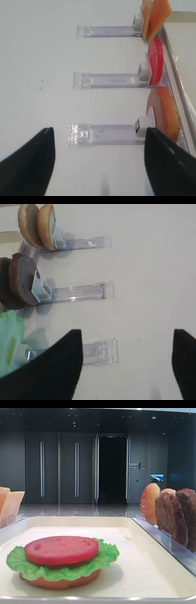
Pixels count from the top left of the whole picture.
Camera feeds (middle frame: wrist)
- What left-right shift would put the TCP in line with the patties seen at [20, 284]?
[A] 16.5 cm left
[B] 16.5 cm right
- A
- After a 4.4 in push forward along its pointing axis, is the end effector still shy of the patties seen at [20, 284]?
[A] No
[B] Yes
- B
